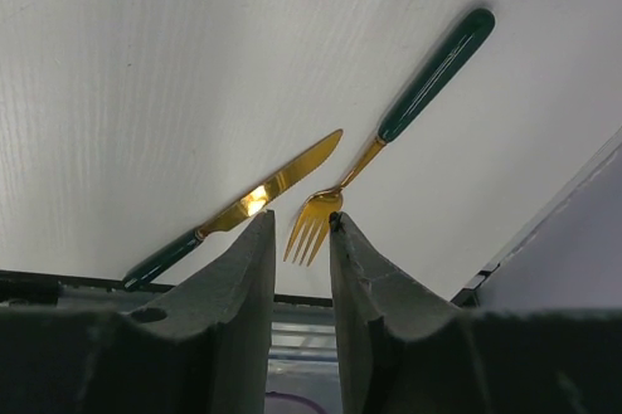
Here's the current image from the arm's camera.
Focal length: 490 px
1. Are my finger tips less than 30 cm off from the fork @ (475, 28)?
yes
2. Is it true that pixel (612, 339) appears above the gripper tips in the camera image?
no
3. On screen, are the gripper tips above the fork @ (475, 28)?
no
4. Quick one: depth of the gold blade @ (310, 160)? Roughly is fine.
roughly 28 cm
